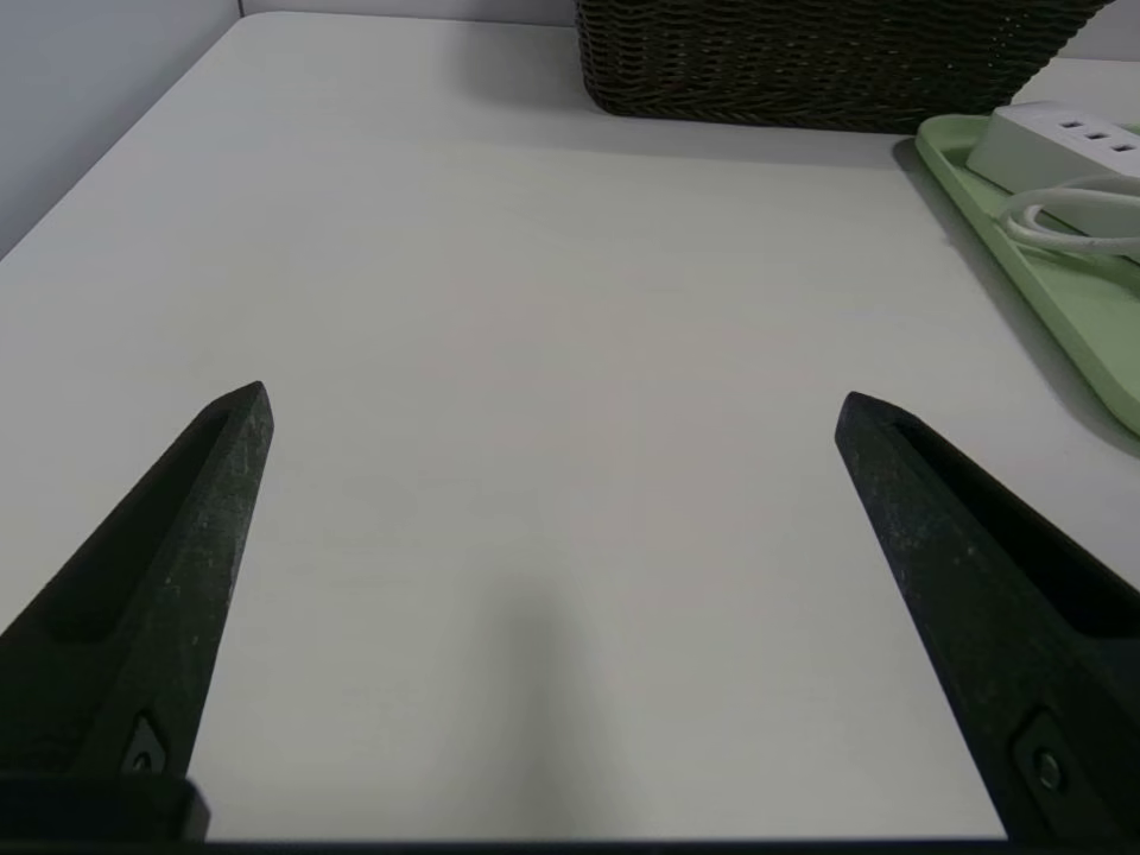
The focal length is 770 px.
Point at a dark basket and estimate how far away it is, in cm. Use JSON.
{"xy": [808, 63], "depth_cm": 39.9}
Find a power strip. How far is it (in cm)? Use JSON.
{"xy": [1050, 146], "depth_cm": 35.6}
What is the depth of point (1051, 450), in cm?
25.2
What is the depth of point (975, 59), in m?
0.391
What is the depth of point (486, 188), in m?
0.370
